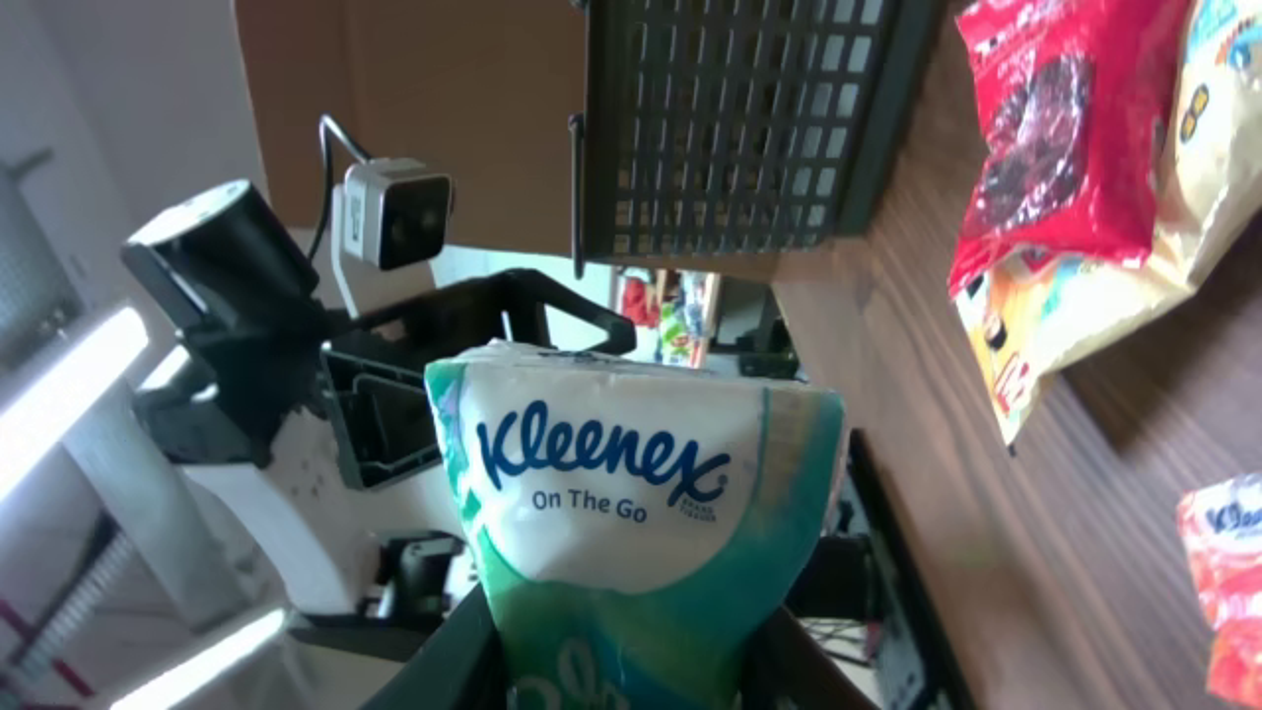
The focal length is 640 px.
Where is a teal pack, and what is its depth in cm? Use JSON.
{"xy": [641, 472], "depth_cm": 7.3}
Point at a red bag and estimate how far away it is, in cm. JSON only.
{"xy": [1071, 58], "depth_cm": 26.2}
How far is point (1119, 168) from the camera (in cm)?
24.2
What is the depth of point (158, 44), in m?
2.769
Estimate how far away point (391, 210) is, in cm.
26.8
